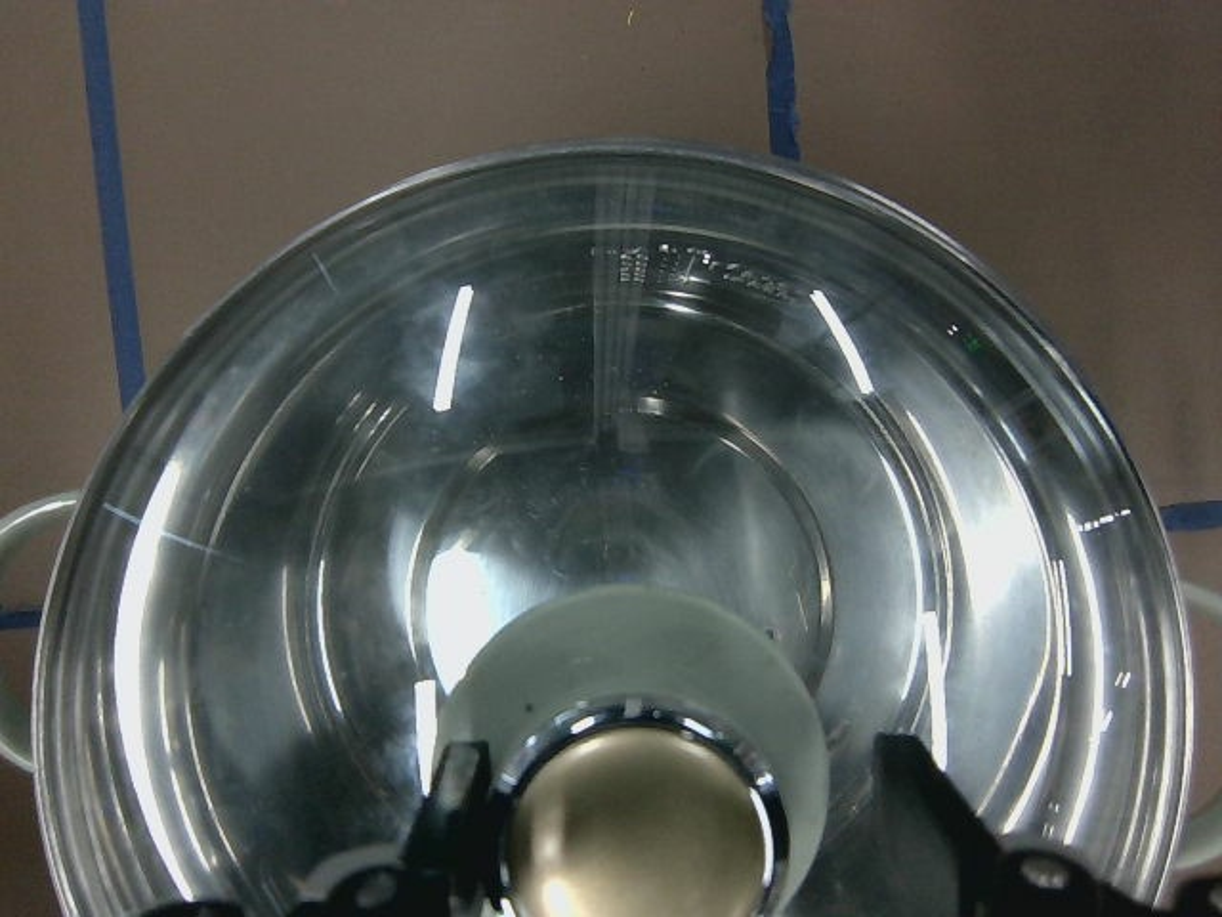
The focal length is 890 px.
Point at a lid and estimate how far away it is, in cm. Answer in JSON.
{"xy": [634, 367], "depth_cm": 26.6}
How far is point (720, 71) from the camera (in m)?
0.311
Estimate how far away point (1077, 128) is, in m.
0.310
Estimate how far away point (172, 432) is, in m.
0.191
